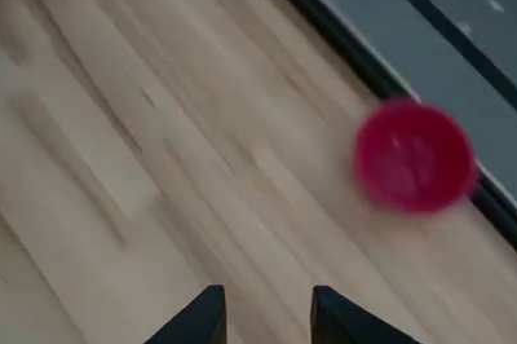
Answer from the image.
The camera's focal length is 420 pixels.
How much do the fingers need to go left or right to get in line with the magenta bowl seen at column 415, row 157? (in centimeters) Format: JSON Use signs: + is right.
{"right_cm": 17.4}
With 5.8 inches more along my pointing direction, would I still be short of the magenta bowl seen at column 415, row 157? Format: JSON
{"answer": true}
